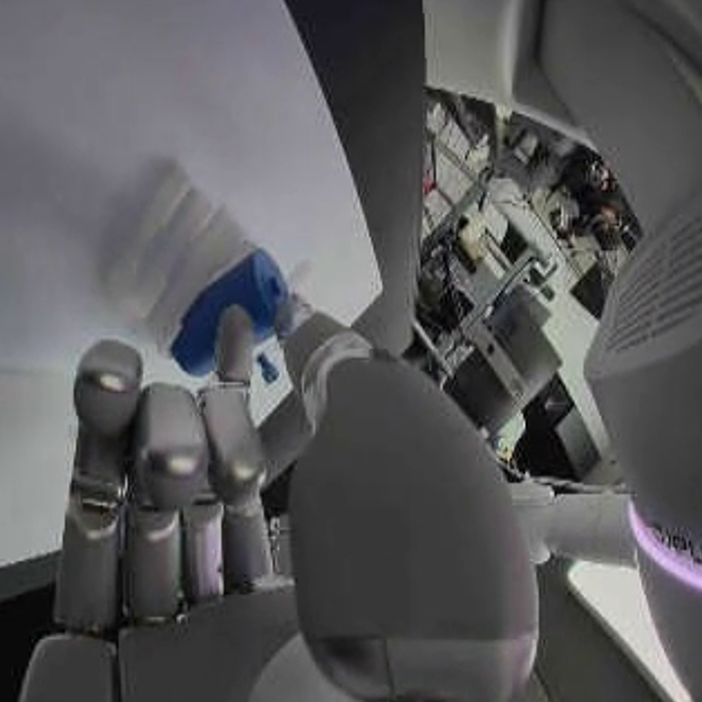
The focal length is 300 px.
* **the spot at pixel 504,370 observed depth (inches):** 48.9
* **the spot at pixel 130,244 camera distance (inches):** 3.9
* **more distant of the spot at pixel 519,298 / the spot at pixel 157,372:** spot at pixel 519,298
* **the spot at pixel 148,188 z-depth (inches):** 3.7
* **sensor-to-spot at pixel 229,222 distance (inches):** 5.3
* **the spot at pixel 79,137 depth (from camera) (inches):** 2.5
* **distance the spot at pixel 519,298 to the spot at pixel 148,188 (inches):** 60.5
